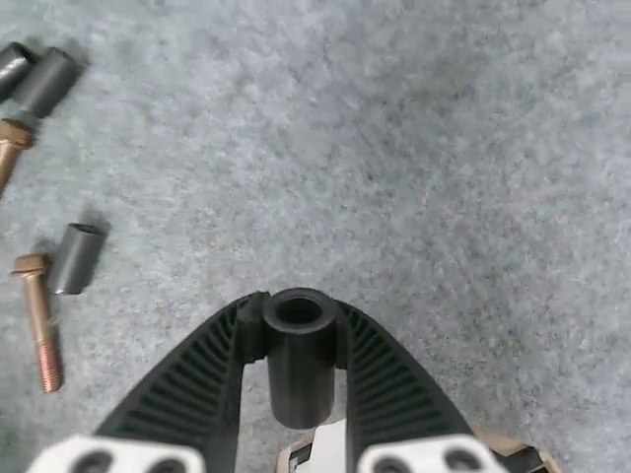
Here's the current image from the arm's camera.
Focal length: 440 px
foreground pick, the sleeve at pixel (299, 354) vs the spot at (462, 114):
the sleeve at pixel (299, 354)
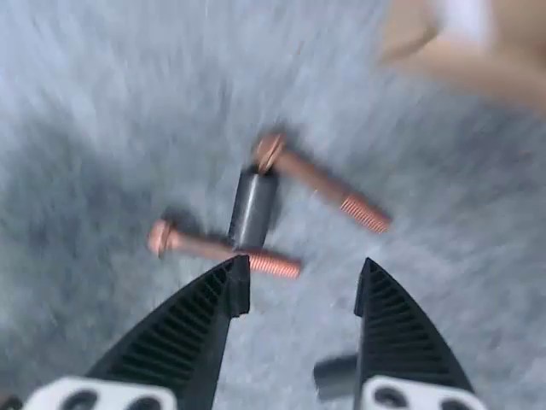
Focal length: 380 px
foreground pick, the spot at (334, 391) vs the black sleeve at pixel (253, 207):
the black sleeve at pixel (253, 207)
